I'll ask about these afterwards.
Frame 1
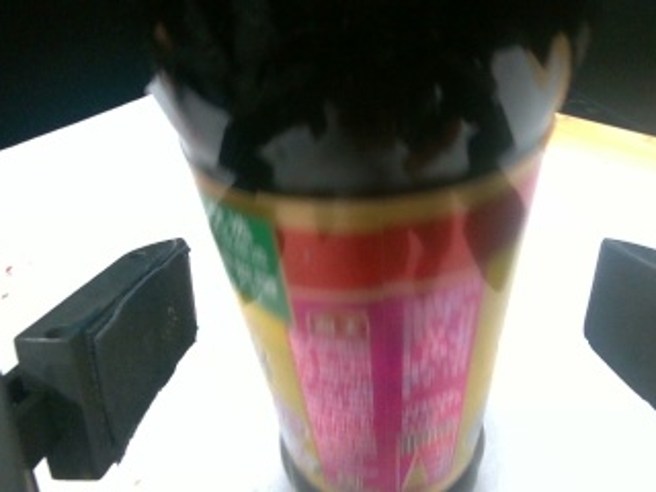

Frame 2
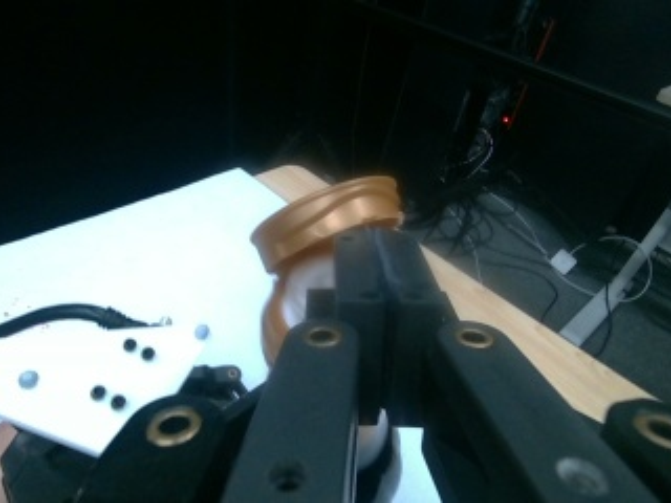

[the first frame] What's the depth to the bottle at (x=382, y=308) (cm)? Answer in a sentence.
The camera is 6.5 centimeters from the bottle at (x=382, y=308).

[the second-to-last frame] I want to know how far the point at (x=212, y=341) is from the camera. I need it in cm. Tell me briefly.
Roughly 20.8 centimeters from the viewpoint.

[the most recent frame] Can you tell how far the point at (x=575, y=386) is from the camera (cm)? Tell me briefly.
Roughly 42.8 centimeters.

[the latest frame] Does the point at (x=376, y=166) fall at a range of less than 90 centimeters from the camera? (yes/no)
no

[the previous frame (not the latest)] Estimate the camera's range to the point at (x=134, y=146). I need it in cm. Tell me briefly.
Depth: 36.9 centimeters.

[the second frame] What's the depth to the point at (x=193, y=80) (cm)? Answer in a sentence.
It's roughly 106.4 centimeters from the lens.

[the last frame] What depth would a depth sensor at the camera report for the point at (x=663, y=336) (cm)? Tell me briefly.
Approximately 146.5 centimeters.

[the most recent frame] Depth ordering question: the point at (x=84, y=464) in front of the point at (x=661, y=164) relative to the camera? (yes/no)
yes

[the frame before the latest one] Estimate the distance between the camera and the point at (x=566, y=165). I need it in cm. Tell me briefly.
Approximately 29.2 centimeters.

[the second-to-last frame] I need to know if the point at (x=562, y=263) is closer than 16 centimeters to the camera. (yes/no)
no

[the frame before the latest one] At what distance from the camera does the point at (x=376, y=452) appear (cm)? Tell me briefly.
Depth: 9.2 centimeters.

